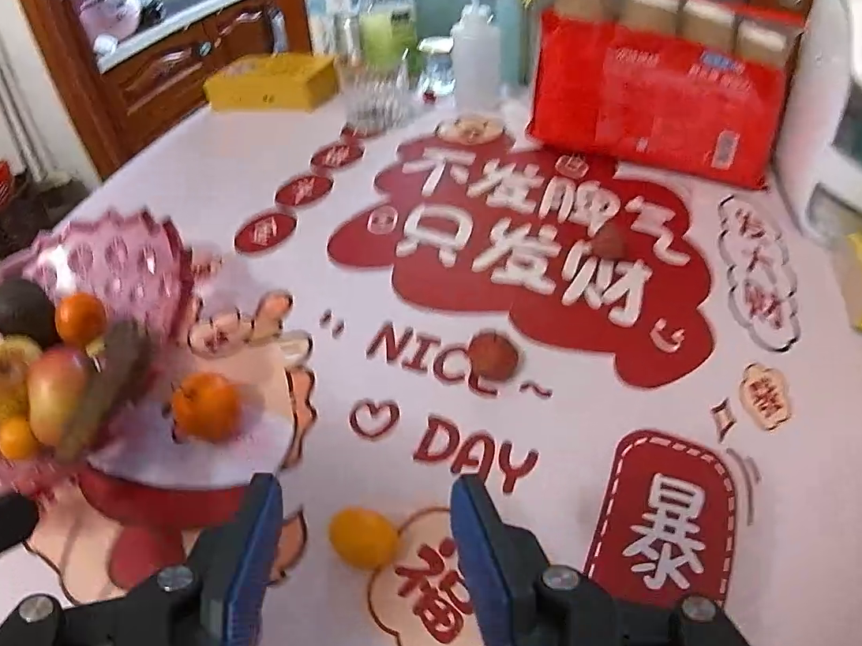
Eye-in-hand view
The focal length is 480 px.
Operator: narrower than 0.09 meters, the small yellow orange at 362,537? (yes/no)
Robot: yes
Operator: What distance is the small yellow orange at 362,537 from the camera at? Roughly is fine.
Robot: 0.23 meters
